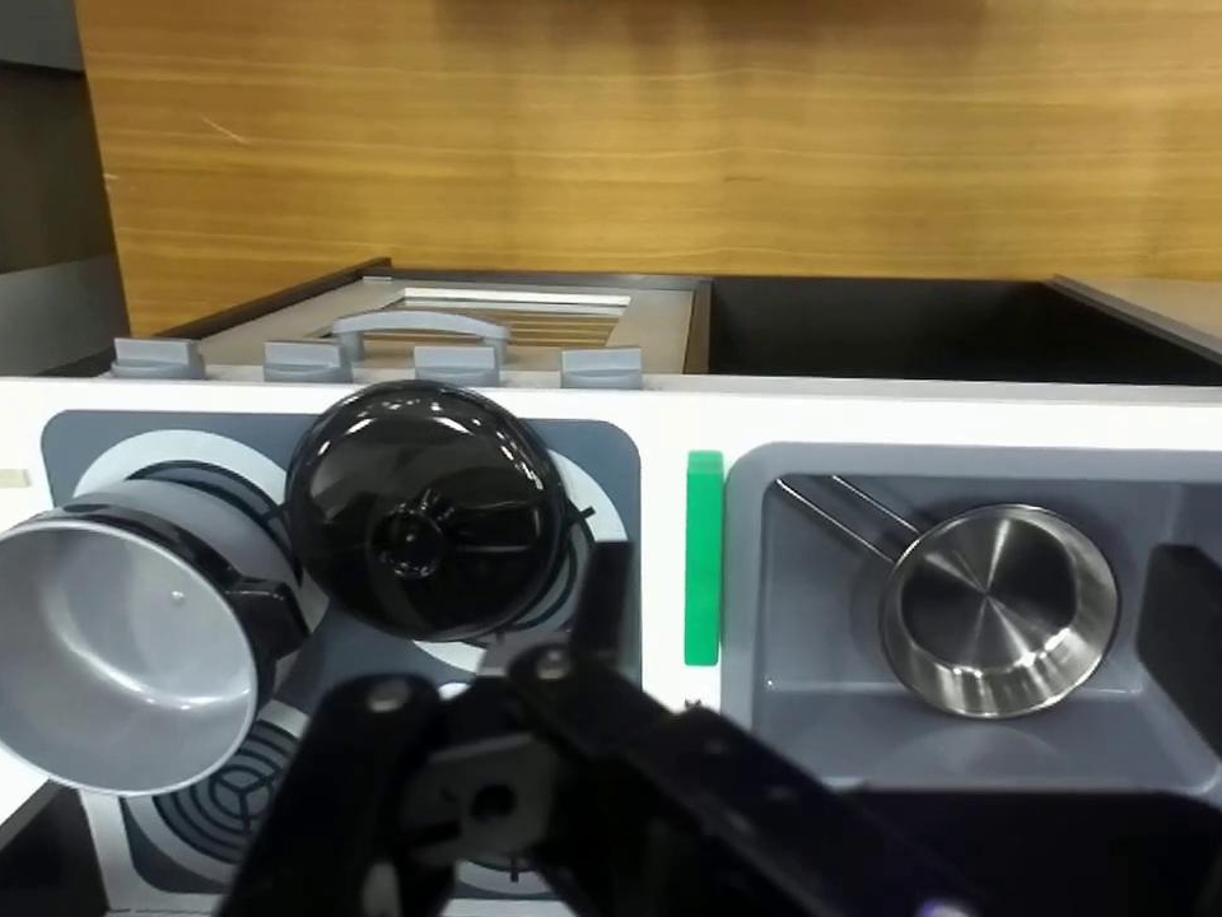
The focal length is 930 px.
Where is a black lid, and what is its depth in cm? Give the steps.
Position in the image: (416, 498)
Opposite edges: (306, 434), (550, 589)
Span in the image = √((550 - 306)² + (589 - 434)²) = 289 px
Real span ≈ 12.1 cm
Depth = focal length · real span / span in the image = 930 · 12.1 / 289 = 38.9 cm
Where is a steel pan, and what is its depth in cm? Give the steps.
Position in the image: (988, 599)
Opposite edges: (925, 700), (953, 517)
Span in the image = √((953 - 925)² + (700 - 517)²) = 185 px
Real span ≈ 9.8 cm
Depth = focal length · real span / span in the image = 930 · 9.8 / 185 = 49.3 cm
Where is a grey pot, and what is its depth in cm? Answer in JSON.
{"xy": [98, 650], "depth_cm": 43.2}
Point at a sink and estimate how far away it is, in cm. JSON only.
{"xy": [1025, 461], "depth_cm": 39.9}
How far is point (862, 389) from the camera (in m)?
0.408
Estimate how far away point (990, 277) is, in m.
0.894
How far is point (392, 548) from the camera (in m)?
0.406
